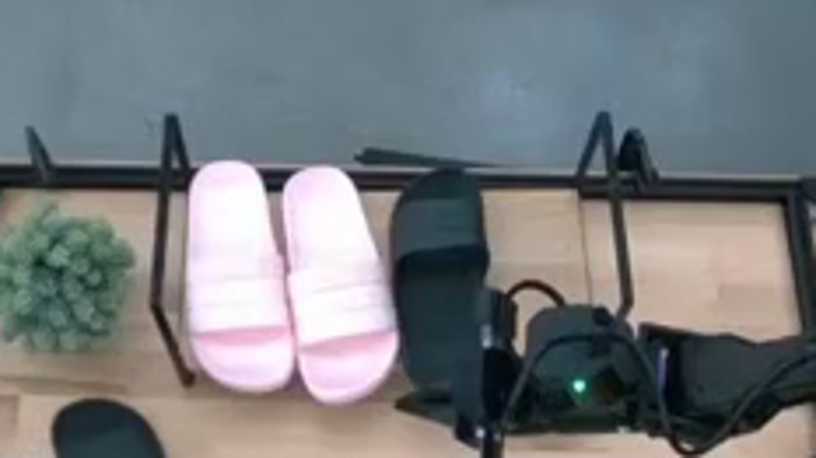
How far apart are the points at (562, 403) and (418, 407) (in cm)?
13.2
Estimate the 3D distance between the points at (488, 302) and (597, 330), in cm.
14.1
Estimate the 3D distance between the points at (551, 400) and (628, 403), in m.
0.059
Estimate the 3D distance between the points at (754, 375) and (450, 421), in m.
0.240
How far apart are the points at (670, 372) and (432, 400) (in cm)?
20.5
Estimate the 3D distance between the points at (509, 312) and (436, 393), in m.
0.090
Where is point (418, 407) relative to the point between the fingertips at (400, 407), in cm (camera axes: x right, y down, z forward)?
1.4, -0.1, -2.0
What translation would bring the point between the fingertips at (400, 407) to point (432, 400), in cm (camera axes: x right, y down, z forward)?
2.6, -0.6, -1.4
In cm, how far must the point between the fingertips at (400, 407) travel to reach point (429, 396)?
3.4
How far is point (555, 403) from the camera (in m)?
0.856
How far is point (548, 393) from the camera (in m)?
0.859
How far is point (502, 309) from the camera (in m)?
0.904
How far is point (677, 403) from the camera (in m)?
0.809
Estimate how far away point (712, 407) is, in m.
0.790
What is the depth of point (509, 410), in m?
0.843
